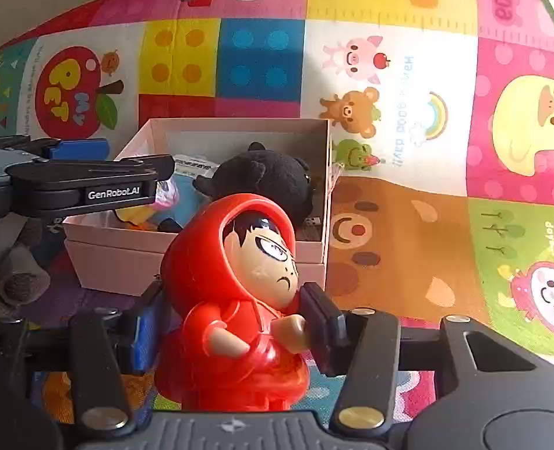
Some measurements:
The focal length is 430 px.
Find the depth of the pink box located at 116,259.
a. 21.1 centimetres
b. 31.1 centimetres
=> b
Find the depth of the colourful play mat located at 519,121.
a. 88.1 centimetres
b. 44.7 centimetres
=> b
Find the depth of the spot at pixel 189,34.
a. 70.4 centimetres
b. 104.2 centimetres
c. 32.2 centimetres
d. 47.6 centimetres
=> d
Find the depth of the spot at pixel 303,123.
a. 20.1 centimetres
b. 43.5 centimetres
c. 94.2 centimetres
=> b
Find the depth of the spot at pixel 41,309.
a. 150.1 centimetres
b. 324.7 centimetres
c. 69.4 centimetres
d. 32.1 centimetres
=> d
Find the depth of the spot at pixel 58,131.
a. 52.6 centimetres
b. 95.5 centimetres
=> a
